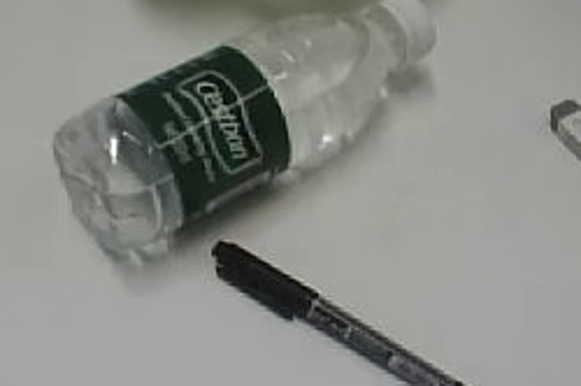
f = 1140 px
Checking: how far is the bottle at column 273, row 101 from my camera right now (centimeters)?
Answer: 46.0
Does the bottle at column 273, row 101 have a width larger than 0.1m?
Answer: no
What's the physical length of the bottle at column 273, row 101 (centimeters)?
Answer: 17.7
